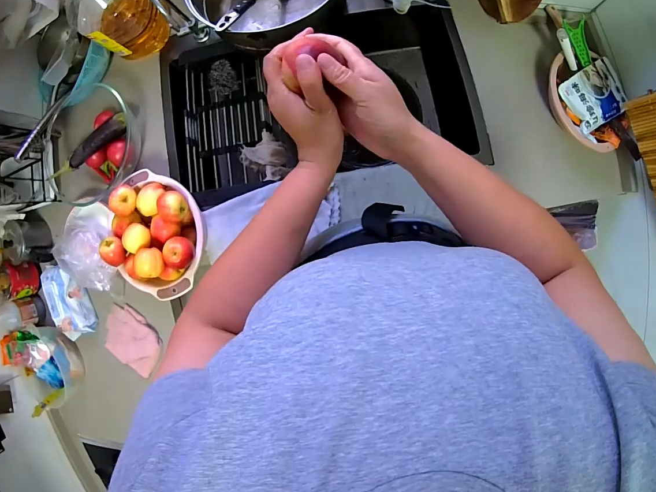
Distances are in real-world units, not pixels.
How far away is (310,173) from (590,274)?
30.8 centimetres

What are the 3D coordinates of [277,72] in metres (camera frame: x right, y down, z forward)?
(-0.050, -0.178, 0.330)

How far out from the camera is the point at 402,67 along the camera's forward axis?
835 mm

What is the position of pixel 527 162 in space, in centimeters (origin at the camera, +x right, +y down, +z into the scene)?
(43.3, -17.3, 66.4)

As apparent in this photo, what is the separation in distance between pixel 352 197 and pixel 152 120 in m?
0.475

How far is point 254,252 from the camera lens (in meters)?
0.359

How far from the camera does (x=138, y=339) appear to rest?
28.32 inches

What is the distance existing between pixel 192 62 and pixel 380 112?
61.8 centimetres

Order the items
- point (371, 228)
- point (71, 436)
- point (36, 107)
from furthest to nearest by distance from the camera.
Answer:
1. point (71, 436)
2. point (36, 107)
3. point (371, 228)

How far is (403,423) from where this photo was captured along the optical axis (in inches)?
6.88

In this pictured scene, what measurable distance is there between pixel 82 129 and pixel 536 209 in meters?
0.940

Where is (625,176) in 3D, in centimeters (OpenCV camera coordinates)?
(69.1, -14.4, 59.0)

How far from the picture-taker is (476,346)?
7.68 inches

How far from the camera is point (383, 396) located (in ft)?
0.611

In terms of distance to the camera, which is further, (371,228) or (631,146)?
(631,146)

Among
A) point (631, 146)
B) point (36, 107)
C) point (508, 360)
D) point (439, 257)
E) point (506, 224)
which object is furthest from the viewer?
point (36, 107)

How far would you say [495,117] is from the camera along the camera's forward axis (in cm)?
63.6

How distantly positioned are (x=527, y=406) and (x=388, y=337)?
9.7 cm

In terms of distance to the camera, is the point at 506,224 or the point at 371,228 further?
the point at 371,228

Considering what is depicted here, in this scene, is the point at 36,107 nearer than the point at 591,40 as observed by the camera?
No

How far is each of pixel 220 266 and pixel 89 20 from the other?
0.665 metres

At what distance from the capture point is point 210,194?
75.4 centimetres

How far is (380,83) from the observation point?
1.008 feet
